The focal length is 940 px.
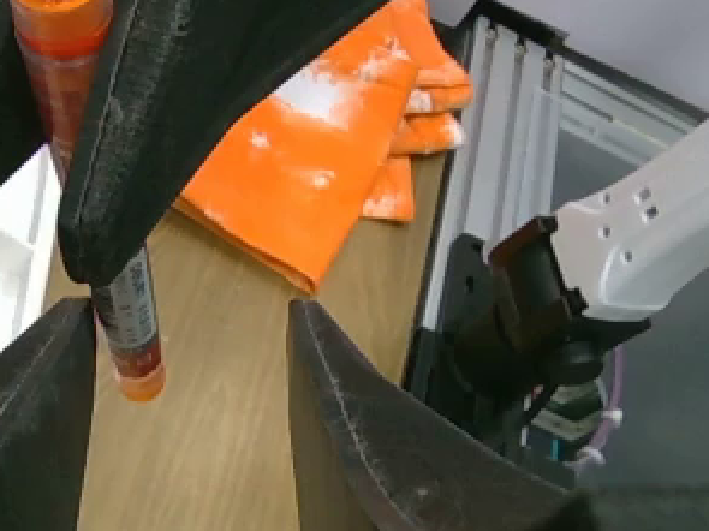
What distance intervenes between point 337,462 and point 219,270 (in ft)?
1.752

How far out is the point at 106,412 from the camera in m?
0.533

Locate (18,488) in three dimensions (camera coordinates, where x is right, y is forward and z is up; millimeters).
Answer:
(-33, 90, -22)

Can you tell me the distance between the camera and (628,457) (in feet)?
2.279

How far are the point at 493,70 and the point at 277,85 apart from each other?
28.96 inches

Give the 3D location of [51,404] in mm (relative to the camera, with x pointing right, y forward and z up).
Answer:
(-34, 104, -16)

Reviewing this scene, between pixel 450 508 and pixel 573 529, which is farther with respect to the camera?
pixel 450 508

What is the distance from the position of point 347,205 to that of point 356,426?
0.570 metres

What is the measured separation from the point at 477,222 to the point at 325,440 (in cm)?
65.4

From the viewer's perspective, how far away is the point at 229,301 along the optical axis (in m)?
0.604

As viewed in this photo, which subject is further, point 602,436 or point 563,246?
point 602,436

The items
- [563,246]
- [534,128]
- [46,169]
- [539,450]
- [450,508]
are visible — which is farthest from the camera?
[534,128]

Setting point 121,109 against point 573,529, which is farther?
point 121,109

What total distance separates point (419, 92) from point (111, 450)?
14.42 inches

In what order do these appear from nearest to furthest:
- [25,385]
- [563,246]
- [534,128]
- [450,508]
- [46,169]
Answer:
[450,508] → [25,385] → [46,169] → [563,246] → [534,128]

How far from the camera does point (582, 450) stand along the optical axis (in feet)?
2.223

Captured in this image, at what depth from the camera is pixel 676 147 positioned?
1.624 feet

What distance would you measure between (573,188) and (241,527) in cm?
41.7

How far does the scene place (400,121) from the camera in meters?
0.691

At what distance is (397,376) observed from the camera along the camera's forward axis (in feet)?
2.096

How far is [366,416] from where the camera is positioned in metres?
0.097

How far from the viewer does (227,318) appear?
0.598 m

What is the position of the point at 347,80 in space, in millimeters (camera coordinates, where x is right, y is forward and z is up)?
(-6, 686, 135)
